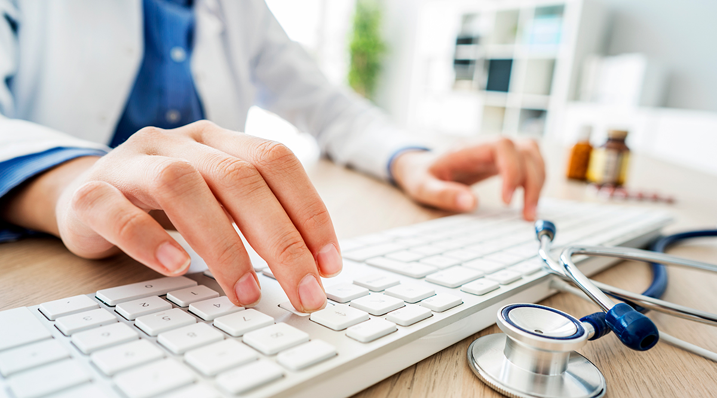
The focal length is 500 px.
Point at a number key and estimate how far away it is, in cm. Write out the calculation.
Position in the image: (164, 321)
Opposite edges: (135, 325), (195, 318)
Size in pixels = sqrt((195 - 135)**2 + (325 - 318)**2) = 60 px
Actual size ~ 1.7 cm
Depth = focal length * actual size / size in pixels = 500 * 1.7 / 60 = 14.2 cm
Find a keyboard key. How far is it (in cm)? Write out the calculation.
Position in the image: (143, 290)
Opposite edges: (97, 297), (196, 282)
Size in pixels = sqrt((196 - 97)**2 + (297 - 282)**2) = 100 px
Actual size ~ 3.3 cm
Depth = focal length * actual size / size in pixels = 500 * 3.3 / 100 = 16.5 cm
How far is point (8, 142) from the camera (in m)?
0.23
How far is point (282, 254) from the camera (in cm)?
16.5
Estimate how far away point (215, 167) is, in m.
0.17
